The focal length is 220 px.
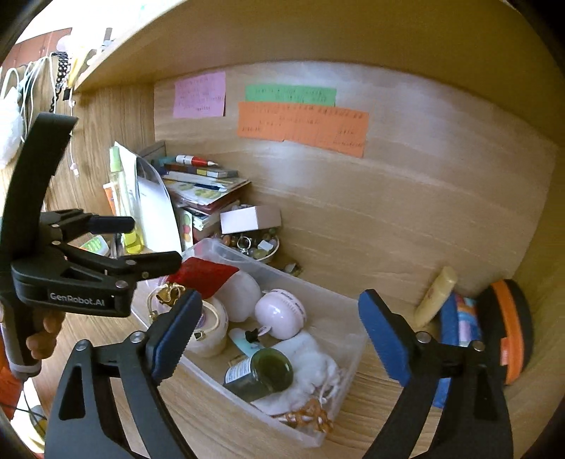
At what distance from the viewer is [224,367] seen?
0.722ft

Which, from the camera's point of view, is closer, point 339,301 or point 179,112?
point 339,301

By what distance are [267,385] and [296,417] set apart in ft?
0.113

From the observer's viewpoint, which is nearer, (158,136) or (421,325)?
(421,325)

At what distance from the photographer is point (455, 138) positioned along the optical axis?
18.9cm

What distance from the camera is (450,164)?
0.207m

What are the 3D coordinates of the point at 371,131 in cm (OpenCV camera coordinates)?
(12.1, -13.6, 24.4)

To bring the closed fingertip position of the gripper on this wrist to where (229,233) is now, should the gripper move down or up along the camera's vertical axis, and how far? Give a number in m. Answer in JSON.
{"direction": "up", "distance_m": 0.040}

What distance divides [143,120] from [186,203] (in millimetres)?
294

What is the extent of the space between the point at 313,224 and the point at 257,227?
0.315ft

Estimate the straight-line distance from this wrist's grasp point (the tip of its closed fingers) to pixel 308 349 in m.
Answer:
0.105

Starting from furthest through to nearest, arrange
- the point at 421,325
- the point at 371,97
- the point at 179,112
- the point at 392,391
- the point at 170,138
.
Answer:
1. the point at 170,138
2. the point at 179,112
3. the point at 421,325
4. the point at 371,97
5. the point at 392,391

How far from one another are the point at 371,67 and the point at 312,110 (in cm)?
10.6

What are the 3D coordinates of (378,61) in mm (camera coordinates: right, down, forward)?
(121, -210, 181)

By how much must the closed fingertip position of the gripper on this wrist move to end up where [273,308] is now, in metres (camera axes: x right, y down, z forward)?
(-0.008, 0.047, 0.109)

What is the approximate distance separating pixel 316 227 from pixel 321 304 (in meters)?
0.136

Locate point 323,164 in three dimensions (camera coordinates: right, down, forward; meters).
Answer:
(0.065, -0.102, 0.298)

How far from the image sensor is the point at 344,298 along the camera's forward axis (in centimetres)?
23.4

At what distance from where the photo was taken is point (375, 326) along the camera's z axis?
0.086m

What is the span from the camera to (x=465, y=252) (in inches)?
9.36

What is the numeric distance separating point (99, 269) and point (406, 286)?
1.274 feet

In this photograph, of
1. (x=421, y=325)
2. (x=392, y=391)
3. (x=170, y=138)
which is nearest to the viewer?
(x=392, y=391)

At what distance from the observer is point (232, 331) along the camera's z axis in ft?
0.842

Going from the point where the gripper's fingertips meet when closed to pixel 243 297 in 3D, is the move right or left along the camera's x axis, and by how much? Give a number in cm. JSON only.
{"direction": "left", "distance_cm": 4.3}

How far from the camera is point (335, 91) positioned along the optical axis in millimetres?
238

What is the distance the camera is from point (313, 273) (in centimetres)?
38.2

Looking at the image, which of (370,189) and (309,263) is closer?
(370,189)
